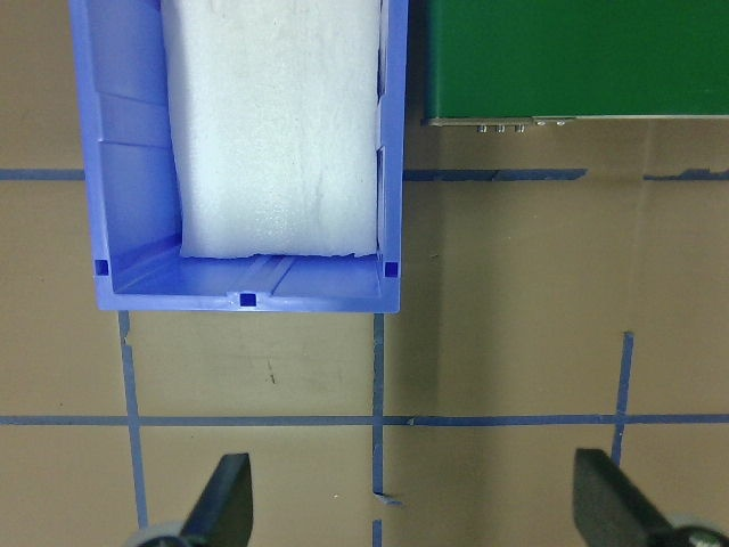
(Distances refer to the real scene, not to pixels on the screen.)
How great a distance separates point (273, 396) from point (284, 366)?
0.106 feet

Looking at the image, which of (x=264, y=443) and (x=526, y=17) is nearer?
(x=526, y=17)

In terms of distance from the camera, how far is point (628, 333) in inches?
19.90

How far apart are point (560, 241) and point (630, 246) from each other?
0.07 meters

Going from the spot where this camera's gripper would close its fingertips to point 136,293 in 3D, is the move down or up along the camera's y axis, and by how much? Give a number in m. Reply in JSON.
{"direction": "up", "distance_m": 0.046}

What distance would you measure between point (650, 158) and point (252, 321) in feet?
1.29

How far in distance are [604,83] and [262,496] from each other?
484 mm

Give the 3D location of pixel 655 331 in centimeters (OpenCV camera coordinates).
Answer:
(27.6, 5.3, 50.6)

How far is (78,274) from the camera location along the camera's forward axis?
0.49 meters

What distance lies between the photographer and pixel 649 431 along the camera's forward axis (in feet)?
1.73

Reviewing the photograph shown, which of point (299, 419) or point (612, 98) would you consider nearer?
point (612, 98)

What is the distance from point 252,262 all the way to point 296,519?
0.923 feet

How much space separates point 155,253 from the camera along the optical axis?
412 mm

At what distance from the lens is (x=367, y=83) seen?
0.42 meters

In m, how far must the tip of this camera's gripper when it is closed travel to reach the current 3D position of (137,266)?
0.29

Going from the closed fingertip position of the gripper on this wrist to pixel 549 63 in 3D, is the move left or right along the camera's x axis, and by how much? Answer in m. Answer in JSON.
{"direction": "right", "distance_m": 0.119}

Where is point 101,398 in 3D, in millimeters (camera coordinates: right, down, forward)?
(-258, 119, 513)

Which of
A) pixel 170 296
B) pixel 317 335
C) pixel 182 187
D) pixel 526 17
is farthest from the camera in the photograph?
pixel 317 335

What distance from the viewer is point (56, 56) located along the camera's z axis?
0.45 meters

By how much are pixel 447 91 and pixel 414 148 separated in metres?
0.09

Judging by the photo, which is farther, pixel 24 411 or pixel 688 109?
pixel 24 411

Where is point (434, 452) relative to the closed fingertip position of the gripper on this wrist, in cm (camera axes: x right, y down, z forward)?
(5.5, 12.0, 36.9)

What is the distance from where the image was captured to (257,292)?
1.150 ft

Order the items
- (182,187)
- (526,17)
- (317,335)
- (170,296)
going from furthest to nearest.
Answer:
(317,335), (182,187), (526,17), (170,296)

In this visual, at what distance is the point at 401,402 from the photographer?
517 millimetres

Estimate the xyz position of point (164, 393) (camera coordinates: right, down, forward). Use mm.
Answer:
(-197, 115, 512)

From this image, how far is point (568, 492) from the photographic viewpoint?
1.774ft
